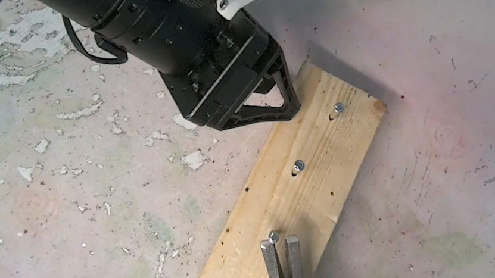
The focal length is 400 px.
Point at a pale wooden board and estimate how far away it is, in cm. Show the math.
Position in the image: (290, 203)
Edge pixels: (245, 185), (333, 228)
Apparent size = √((333 − 245)² + (228 − 185)²) = 98 px
Actual size ≈ 7.7 cm
Distance = focal length × actual size ÷ apparent size = 400 × 7.7 ÷ 98 = 31.4 cm
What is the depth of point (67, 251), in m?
0.342
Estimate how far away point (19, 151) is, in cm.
35.4
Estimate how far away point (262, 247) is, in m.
0.307
